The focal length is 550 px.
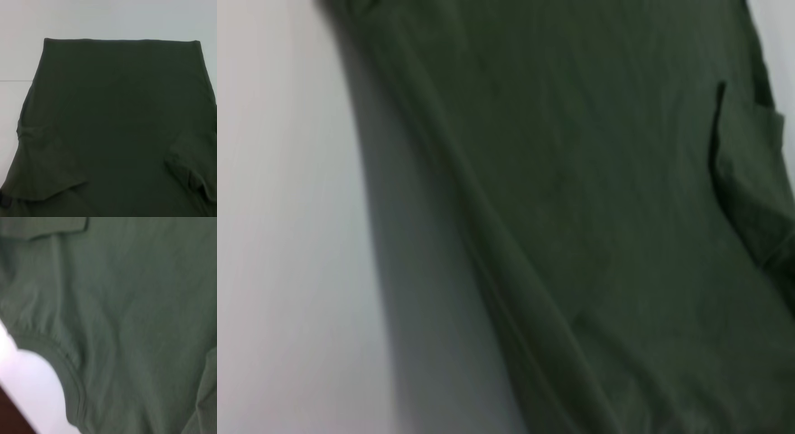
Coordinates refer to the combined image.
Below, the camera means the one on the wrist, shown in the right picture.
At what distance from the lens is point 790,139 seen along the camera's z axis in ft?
2.14

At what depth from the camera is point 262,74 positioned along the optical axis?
0.20m

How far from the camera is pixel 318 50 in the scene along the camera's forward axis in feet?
0.71

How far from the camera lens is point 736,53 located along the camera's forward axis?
22.16 inches

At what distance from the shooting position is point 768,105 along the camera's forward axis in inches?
23.62

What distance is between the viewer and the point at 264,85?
0.652ft

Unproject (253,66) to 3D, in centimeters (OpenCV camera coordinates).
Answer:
(-8.7, -5.5, 19.6)

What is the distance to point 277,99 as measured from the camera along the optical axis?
20.2 centimetres

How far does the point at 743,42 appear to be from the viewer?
58.3 centimetres

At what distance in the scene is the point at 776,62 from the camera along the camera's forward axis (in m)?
0.66

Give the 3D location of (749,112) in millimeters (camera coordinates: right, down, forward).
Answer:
(253, -110, 562)
